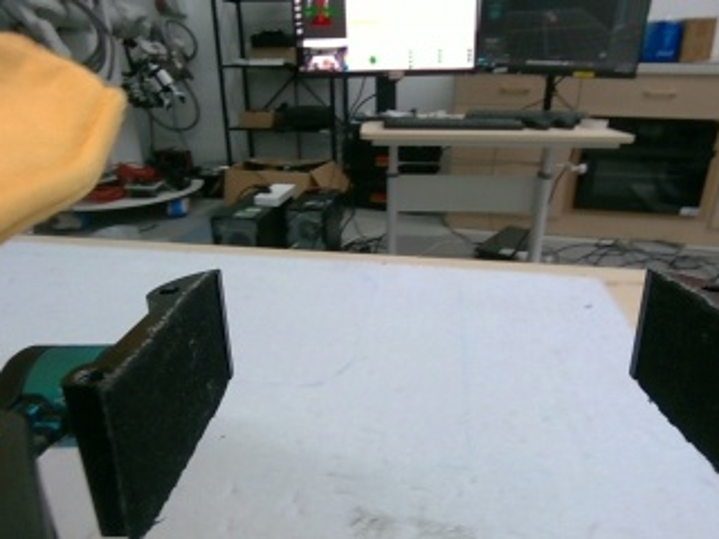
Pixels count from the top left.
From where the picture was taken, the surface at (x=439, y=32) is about 1.55 m away.
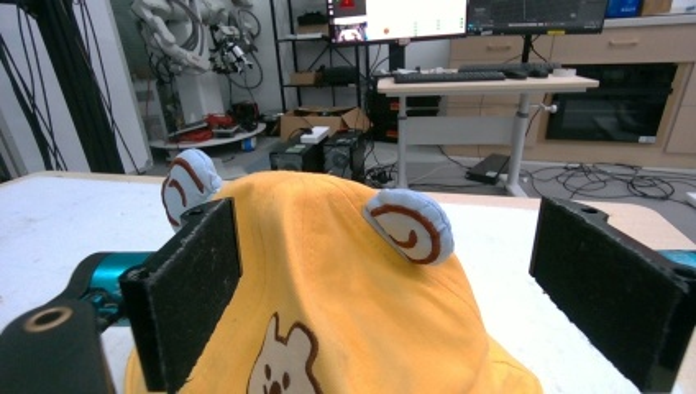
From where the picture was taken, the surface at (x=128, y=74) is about 2.28 m away.
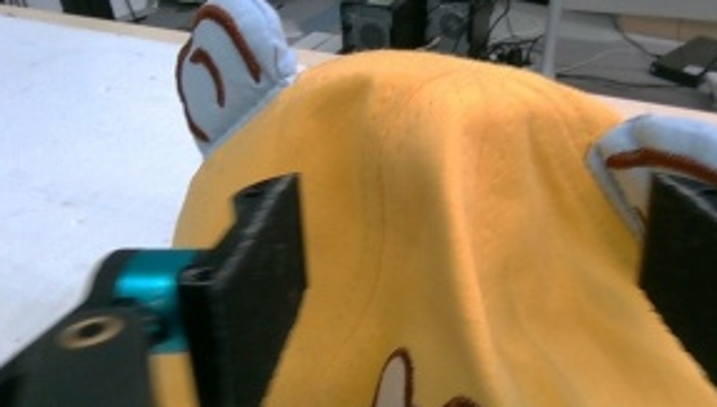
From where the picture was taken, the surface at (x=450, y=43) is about 1.63 m away.
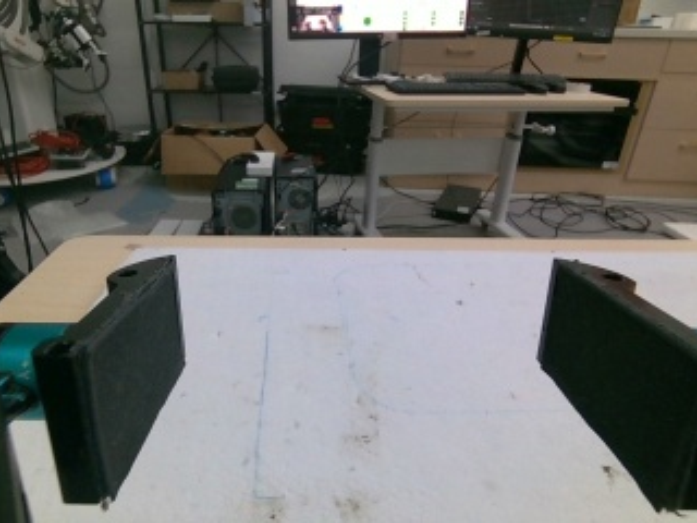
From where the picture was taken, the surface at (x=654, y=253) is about 0.51 m away.
